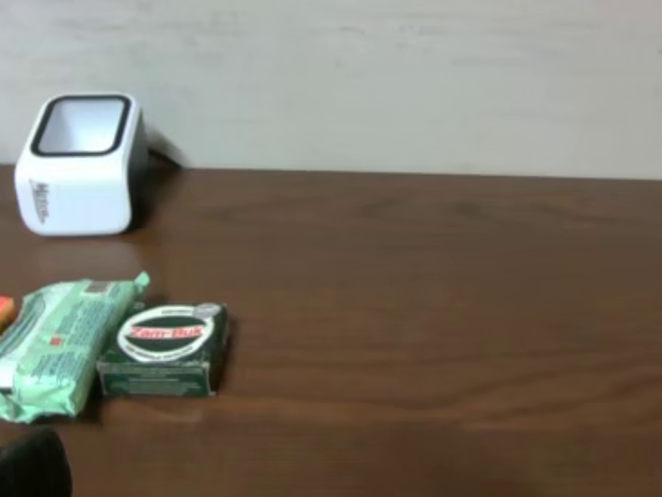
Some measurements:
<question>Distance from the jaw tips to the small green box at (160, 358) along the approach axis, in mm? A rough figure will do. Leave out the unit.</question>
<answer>200</answer>
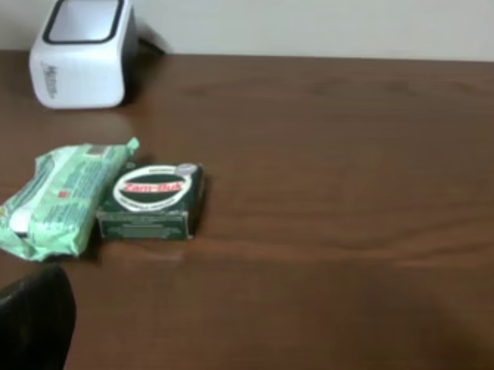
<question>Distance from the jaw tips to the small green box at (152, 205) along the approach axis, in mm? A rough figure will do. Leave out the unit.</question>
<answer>203</answer>
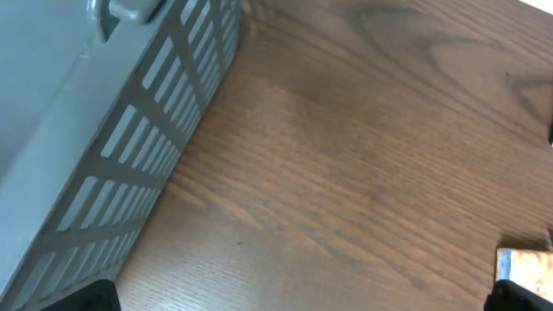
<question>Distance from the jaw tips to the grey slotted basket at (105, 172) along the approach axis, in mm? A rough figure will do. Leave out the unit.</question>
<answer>87</answer>
